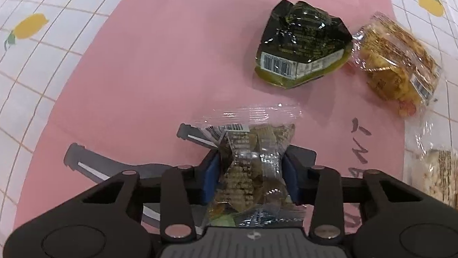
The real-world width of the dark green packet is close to 0.066 metres.
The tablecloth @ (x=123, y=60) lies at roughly 0.189 metres from the camera.
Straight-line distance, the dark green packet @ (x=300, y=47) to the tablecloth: 0.144 metres.
